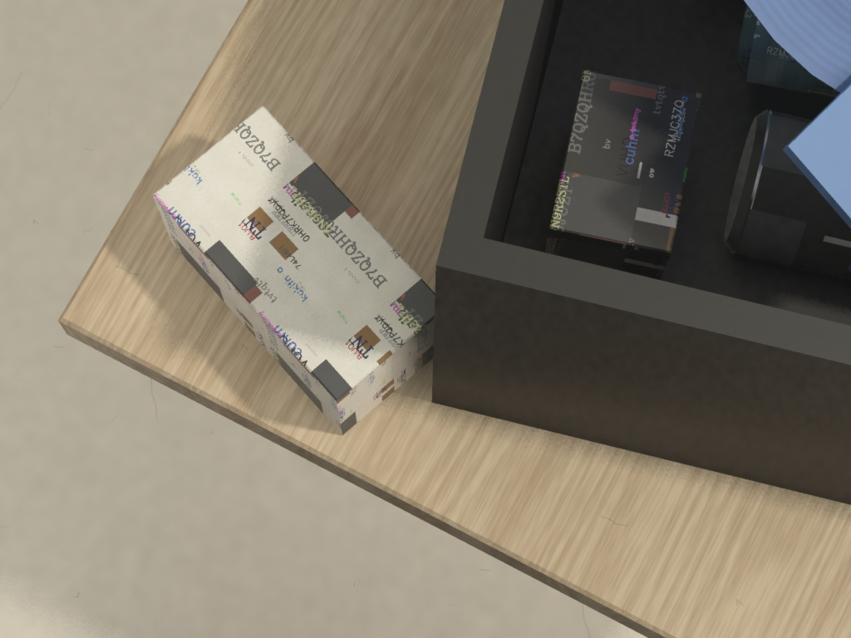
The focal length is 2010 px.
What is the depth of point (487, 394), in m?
0.871
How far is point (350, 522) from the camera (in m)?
1.574
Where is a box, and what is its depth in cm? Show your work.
Pixel: (301, 268)
Opposite edges: (202, 154), (404, 381)
Apparent size = sqrt((404 - 202)^2 + (381 - 154)^2) = 304 px
Physical size: about 13.5 cm
Depth = focal length * physical size / apparent size = 2010 * 13.5 / 304 = 89.3 cm
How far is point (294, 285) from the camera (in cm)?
85.4
